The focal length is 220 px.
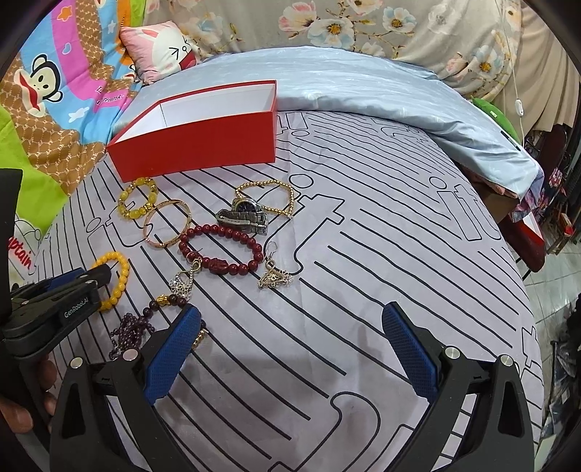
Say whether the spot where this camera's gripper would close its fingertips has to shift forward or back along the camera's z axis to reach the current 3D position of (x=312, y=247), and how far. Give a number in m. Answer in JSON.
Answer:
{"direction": "forward", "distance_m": 0.053}

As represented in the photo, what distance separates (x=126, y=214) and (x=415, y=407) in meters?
0.324

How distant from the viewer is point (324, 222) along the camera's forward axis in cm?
19.7

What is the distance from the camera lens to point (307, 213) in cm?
20.3

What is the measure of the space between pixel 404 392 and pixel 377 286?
0.271 ft

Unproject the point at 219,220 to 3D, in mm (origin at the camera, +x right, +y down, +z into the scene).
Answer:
(-63, -21, 189)

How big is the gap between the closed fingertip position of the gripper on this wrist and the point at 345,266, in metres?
0.061

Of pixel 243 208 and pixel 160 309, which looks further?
pixel 243 208

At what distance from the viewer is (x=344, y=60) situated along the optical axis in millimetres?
683

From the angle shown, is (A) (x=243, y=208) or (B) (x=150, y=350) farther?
(A) (x=243, y=208)

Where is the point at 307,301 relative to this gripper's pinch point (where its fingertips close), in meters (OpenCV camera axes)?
(0.010, 0.004, 0.026)

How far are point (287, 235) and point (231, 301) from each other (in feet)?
0.234

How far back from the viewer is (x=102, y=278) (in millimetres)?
148

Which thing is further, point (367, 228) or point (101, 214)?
point (101, 214)

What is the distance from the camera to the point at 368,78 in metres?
0.491

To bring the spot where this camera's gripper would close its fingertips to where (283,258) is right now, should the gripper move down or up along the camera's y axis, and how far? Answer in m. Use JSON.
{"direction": "up", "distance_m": 0.025}

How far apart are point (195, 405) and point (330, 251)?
15.4 cm

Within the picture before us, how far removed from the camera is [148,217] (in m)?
0.206

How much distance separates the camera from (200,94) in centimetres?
31.4

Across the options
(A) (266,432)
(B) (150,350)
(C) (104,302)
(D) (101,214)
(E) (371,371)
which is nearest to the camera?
(B) (150,350)

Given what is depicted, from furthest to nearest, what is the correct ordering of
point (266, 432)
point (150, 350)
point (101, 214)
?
point (101, 214) > point (266, 432) > point (150, 350)

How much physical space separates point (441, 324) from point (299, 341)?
0.359ft

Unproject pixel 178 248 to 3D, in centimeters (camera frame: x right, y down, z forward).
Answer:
(-10.1, 0.4, 18.3)

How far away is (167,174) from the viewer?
0.828ft

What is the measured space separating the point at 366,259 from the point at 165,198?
21.9cm

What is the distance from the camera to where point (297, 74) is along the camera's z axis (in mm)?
464

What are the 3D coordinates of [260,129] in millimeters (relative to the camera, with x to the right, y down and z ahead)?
(-34, -123, 217)
